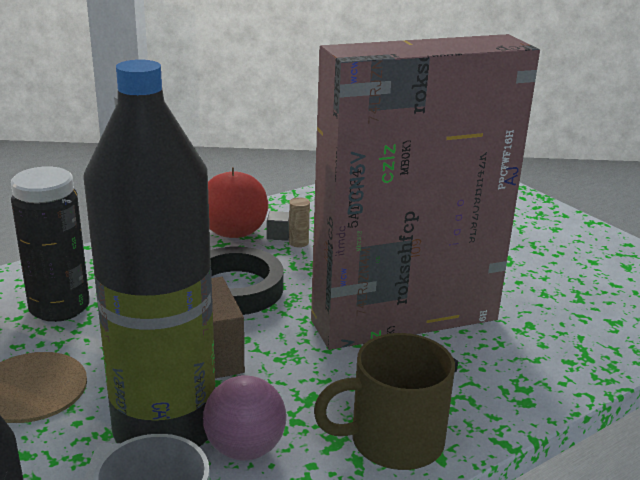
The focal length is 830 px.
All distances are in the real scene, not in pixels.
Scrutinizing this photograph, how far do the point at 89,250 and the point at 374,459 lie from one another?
46.4cm

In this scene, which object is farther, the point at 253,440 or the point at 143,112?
the point at 253,440

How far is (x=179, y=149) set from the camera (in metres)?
0.575

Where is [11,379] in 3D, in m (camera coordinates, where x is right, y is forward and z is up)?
(-0.278, 0.747, -0.126)

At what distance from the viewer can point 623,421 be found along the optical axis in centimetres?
217.9

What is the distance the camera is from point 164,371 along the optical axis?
0.630 meters

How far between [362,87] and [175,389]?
0.946 ft

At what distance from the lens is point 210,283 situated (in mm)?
639

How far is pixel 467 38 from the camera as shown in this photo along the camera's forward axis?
2.477 ft

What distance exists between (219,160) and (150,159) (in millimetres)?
3128

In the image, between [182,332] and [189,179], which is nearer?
[189,179]

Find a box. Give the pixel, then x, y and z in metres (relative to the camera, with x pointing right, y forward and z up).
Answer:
(416, 182), at (0.088, 0.752, 0.052)

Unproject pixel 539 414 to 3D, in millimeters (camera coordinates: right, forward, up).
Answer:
(194, 733, -154)

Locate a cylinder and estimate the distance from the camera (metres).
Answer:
(299, 222), 0.976 metres

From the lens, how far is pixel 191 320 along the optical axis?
623 millimetres

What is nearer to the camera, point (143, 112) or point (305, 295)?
point (143, 112)

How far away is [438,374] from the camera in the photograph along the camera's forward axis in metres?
0.693

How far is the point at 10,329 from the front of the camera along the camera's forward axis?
2.699 ft

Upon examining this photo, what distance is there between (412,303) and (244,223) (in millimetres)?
251
